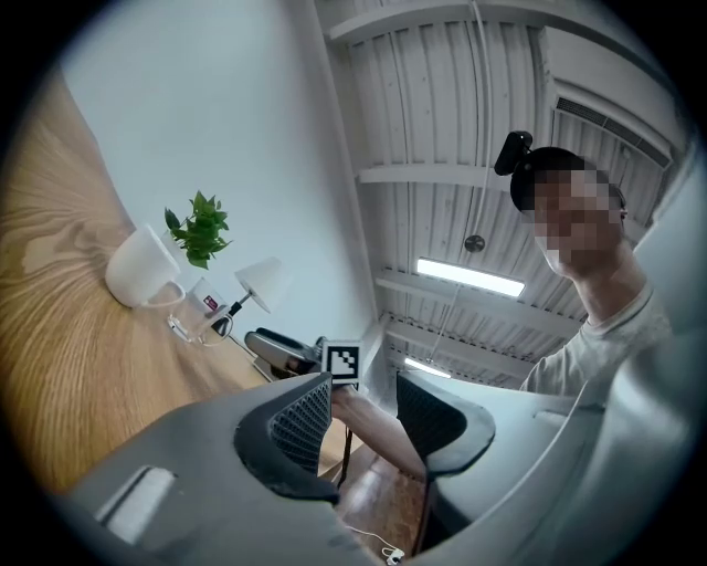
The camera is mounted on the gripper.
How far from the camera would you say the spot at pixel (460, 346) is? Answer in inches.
122.3
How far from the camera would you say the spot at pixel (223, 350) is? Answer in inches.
15.1
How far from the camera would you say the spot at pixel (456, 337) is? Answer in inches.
123.9
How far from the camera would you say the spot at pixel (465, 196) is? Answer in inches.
61.6
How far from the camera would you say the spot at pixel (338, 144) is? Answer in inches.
60.2
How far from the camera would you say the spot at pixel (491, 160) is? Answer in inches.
45.1
